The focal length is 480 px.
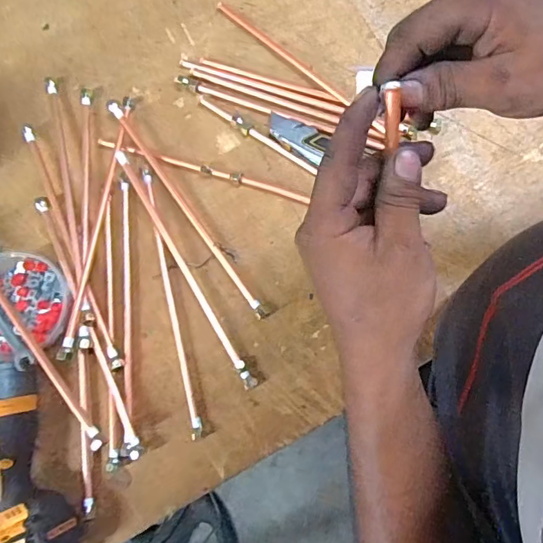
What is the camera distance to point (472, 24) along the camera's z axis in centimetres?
21.7

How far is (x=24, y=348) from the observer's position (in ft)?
1.739

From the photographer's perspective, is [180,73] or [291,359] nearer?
[291,359]

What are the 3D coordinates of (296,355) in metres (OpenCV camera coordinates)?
(0.030, 0.090, 0.529)

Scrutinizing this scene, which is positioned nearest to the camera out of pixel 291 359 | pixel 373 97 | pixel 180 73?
pixel 373 97

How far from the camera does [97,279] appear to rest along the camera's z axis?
0.557 m

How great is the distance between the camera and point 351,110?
23.8 centimetres

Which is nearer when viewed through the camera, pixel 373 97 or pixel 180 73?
pixel 373 97

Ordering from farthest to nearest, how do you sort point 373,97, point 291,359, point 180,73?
point 180,73 > point 291,359 > point 373,97

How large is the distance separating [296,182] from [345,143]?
31.4cm

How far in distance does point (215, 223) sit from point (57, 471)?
304 millimetres

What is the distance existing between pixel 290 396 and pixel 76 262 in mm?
277

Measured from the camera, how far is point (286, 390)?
526 millimetres

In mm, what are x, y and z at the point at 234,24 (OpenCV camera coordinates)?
(-43, -305, 586)

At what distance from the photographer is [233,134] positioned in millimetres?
570

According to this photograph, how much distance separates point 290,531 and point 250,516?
0.348 ft

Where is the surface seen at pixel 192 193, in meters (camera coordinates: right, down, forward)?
(-0.087, -0.091, 0.566)

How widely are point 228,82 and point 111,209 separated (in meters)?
0.203

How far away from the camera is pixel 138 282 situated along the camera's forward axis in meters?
0.566

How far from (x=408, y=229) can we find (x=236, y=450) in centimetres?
36.3

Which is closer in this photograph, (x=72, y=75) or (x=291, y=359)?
(x=291, y=359)

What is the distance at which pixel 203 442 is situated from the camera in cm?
52.7

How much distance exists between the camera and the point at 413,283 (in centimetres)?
24.5
